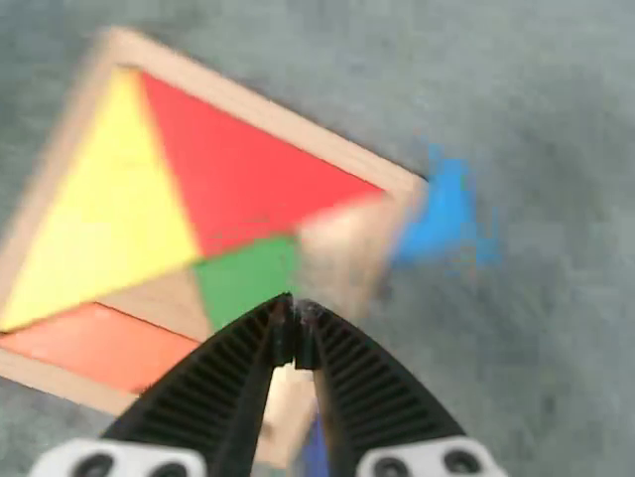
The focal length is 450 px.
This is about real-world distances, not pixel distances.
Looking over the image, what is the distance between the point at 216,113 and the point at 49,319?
0.090m

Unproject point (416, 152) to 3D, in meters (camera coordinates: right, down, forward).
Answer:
(0.040, -0.031, 0.174)

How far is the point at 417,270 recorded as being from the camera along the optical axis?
177 mm

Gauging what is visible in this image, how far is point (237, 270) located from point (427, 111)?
9.4 cm

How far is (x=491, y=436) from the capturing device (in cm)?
18.6

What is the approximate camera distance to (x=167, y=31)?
0.160 m

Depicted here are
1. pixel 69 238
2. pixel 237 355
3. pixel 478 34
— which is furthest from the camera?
pixel 478 34

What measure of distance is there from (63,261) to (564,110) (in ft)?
0.640

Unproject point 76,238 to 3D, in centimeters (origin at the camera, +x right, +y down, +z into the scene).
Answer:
(-7.9, 0.2, 15.2)

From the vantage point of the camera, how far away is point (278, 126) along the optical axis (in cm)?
15.7

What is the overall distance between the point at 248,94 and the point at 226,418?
0.358 ft

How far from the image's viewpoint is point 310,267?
17.0cm

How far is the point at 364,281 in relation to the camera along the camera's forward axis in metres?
0.174

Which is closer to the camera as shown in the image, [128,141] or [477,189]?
[128,141]

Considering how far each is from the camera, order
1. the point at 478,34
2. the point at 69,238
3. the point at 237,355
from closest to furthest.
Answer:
the point at 237,355 → the point at 69,238 → the point at 478,34

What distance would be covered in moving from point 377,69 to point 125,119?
92 millimetres

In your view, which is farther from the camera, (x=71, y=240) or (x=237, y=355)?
(x=71, y=240)

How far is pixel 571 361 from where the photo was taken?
0.187m

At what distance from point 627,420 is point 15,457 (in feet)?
0.803

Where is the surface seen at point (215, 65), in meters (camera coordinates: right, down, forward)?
(-0.035, -0.060, 0.163)

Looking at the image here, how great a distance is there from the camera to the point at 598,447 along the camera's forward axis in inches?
7.50

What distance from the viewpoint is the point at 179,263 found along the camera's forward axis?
15.6 centimetres
